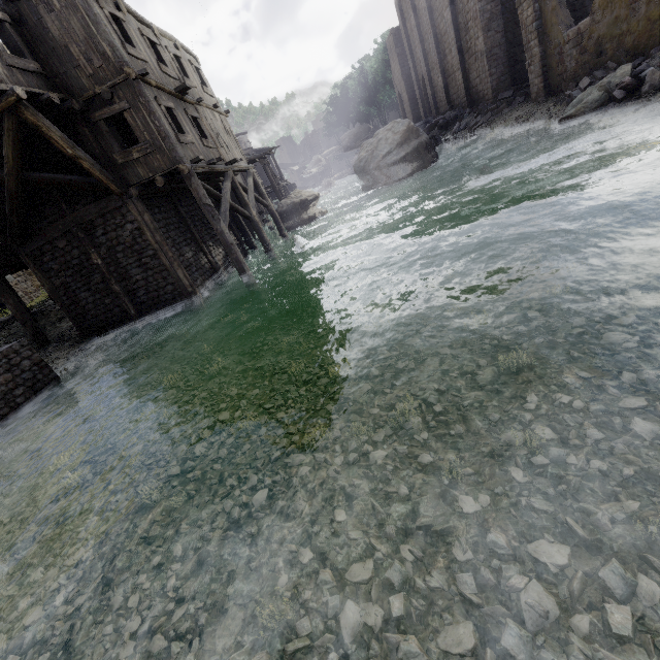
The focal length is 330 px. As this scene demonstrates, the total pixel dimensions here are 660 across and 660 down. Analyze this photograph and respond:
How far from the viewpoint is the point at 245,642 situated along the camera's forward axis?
8.87 ft

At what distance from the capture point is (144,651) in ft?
9.58

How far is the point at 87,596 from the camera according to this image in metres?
3.60

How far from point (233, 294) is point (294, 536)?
1085 centimetres

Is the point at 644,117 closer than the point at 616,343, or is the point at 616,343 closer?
the point at 616,343

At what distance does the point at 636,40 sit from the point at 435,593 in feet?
66.0

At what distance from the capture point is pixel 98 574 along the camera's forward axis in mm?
3791

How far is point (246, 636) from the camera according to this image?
274 cm

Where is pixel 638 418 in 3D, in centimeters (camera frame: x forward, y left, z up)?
(306, -286, -82)

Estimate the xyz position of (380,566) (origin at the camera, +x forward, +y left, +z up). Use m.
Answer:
(2.84, -0.43, -2.03)

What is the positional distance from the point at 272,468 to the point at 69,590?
2.55 metres

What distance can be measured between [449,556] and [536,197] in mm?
9971

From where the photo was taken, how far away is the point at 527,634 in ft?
6.99

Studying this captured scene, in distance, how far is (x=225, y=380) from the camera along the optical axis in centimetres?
693

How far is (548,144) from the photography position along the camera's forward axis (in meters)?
12.8

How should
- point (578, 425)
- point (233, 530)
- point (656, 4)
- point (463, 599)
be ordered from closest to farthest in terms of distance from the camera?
point (463, 599)
point (578, 425)
point (233, 530)
point (656, 4)

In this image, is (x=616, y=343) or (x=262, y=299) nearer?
(x=616, y=343)

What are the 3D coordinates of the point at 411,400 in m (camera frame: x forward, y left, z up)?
(4.40, -1.09, -0.94)

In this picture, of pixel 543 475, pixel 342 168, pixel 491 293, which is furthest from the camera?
pixel 342 168

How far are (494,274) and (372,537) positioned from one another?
5440mm

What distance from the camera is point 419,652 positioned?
2256 millimetres

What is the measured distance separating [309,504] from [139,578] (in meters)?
1.98

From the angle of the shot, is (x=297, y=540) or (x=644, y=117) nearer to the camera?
(x=297, y=540)
